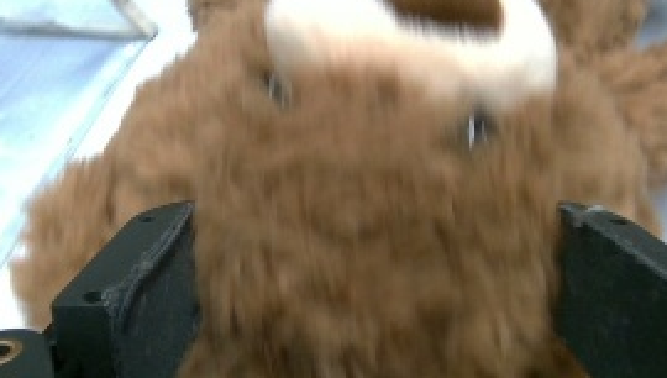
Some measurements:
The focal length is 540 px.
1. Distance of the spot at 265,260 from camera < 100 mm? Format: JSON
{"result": true}
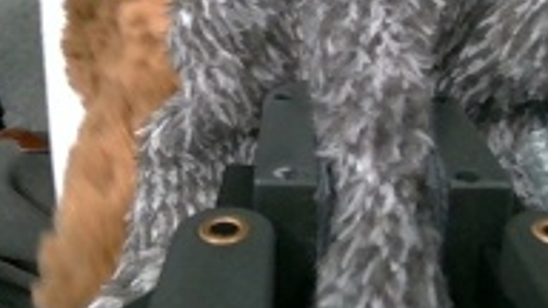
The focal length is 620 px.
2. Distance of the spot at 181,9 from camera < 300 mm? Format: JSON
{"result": true}
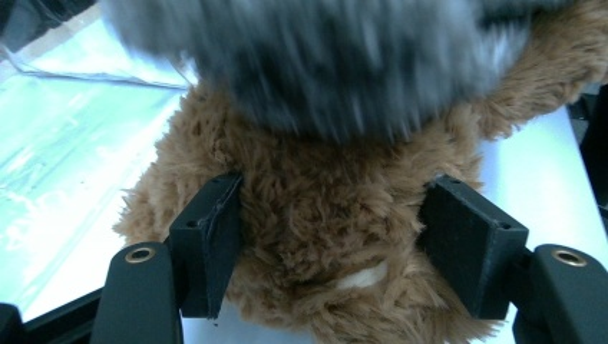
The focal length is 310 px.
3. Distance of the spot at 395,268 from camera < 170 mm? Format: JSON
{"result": true}
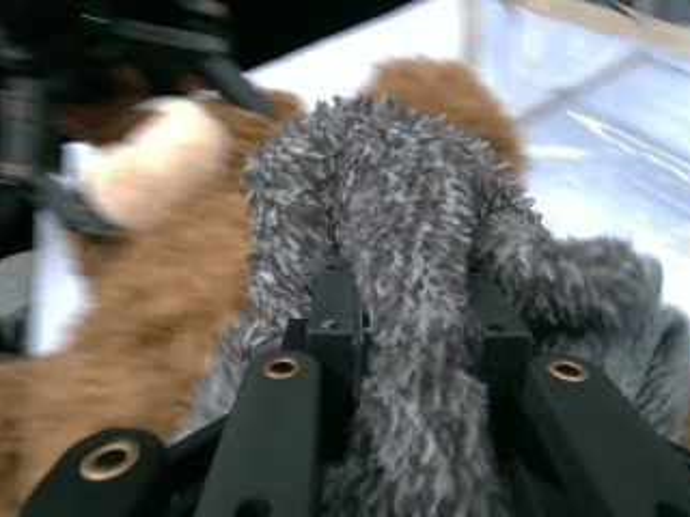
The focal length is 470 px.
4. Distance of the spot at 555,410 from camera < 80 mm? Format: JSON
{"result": true}
